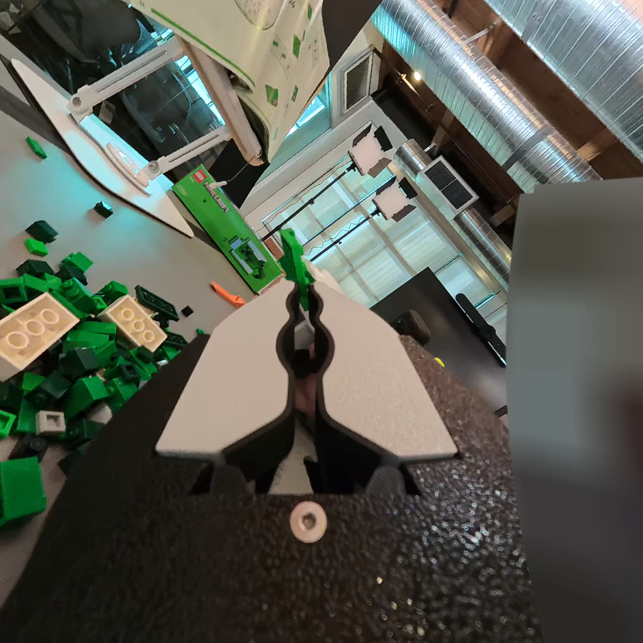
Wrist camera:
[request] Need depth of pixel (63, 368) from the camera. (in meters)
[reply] 0.113 m
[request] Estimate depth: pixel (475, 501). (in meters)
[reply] 0.060 m
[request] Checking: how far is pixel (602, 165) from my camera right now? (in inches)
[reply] 110.9 in
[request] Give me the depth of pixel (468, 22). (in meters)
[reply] 2.887 m
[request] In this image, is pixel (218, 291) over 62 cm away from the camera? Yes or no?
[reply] no
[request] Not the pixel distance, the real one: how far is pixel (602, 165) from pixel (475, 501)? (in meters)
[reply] 3.942 m
